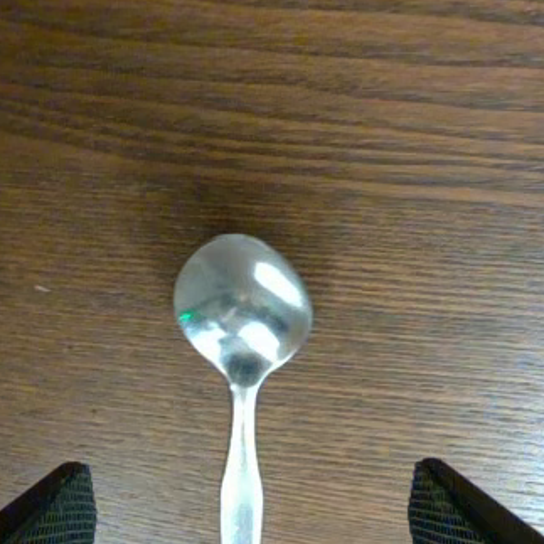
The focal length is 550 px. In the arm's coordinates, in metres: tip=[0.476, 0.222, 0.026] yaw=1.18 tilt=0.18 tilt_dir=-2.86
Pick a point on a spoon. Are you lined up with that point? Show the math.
Spoon: pixel (245, 312)
Spot straight below the gripper: (268, 400)
Error right in the image: about -0.004 m
Error up in the image: about 0.025 m
Image right, in the arm's axes = (cos(yaw), sin(yaw)) = (cos(1.18), sin(1.18)) = (0.381, 0.925)
Image up, in the arm's axes = (-sin(yaw), cos(yaw)) = (-0.925, 0.381)
Move = error right * image right + error up * image up = -0.004 * (0.381, 0.925) + 0.025 * (-0.925, 0.381) = (-0.025, 0.006) m
Target = tip + move = (0.476, 0.222) + (-0.025, 0.006) = (0.451, 0.228) m
Length of the move = sqrt((-0.025)^2 + 0.006^2) = 0.026 m
Lined up (within 0.02 m)? 0.026 >= 0.02, so no
